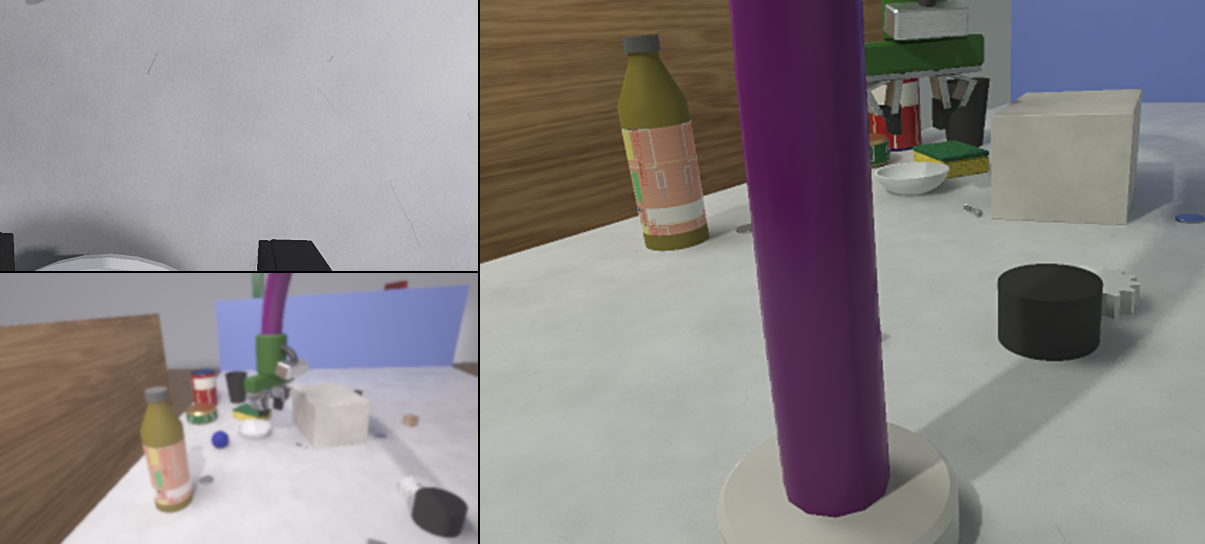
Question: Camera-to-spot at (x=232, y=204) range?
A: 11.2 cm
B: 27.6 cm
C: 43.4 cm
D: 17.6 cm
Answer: D

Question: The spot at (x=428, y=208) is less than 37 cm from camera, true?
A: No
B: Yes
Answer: B

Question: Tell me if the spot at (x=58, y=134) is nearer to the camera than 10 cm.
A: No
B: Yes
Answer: A

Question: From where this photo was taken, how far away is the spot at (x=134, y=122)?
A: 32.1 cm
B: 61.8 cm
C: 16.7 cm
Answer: C

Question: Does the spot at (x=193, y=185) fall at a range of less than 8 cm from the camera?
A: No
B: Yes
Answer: A

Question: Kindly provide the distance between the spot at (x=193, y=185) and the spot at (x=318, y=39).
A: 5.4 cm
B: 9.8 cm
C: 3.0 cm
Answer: A

